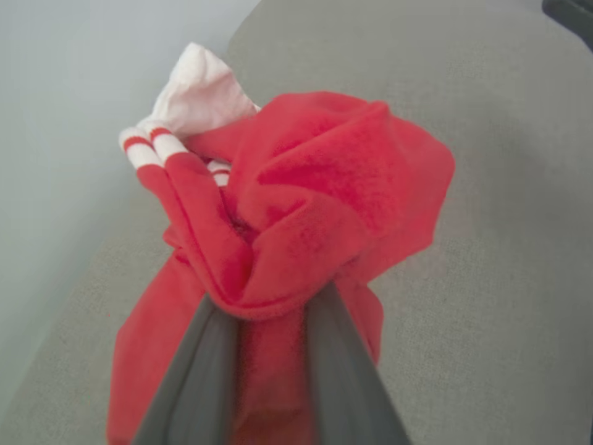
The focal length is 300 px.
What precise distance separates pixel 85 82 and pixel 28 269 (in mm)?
278

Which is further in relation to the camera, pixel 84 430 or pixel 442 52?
pixel 442 52

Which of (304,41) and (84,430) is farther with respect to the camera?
(304,41)

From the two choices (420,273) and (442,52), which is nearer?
(420,273)

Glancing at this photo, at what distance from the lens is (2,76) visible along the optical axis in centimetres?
30.6

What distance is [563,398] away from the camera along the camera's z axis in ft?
0.844

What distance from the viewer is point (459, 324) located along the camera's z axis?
0.281m

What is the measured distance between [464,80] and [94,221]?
0.575 metres

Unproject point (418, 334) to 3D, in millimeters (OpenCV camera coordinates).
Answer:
(110, 101, 279)

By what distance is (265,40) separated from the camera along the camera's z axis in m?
0.406

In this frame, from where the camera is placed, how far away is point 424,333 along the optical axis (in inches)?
10.99

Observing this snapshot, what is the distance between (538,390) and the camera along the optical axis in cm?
26.0

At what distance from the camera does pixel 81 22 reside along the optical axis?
35.4 centimetres

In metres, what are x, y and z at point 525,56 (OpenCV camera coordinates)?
(0.287, -0.207, 0.367)

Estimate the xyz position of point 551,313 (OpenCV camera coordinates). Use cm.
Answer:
(23.8, 8.5, 28.3)

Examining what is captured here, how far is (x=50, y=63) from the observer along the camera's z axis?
1.121 feet

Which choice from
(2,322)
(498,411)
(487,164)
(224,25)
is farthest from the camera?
(224,25)

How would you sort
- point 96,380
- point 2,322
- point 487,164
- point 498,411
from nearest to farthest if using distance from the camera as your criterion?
1. point 498,411
2. point 96,380
3. point 487,164
4. point 2,322

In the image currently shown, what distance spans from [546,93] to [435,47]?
0.155 m

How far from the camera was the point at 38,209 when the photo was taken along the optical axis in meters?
0.396

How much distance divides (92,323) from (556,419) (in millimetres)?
453

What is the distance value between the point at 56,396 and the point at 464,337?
0.406m

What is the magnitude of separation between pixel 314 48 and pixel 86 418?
0.498 metres
